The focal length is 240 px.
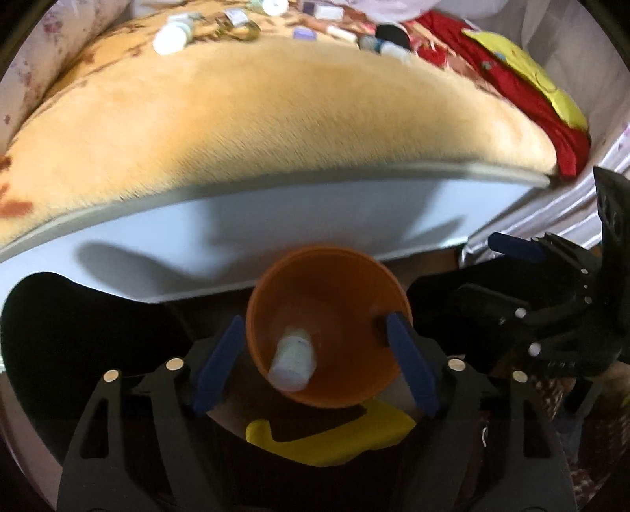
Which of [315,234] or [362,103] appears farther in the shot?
[315,234]

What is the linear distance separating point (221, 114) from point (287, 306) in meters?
0.450

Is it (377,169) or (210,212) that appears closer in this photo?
(377,169)

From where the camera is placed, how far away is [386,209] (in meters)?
0.332

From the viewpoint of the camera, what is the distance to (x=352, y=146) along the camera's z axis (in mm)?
161

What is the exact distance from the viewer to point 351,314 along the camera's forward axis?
0.504 meters

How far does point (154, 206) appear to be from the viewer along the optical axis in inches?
6.07

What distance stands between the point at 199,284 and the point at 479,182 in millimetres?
515

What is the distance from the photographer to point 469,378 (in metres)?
0.062

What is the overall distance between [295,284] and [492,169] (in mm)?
391

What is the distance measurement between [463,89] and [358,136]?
0.608 feet

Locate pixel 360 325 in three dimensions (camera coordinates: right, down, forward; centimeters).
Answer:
(8.9, 14.3, 48.0)

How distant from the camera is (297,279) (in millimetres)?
443

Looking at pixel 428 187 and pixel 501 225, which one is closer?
pixel 428 187

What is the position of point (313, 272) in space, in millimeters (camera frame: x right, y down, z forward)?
(-6, 29, 426)

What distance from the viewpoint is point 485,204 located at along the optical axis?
415mm

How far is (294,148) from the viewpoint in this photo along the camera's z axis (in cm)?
15.0
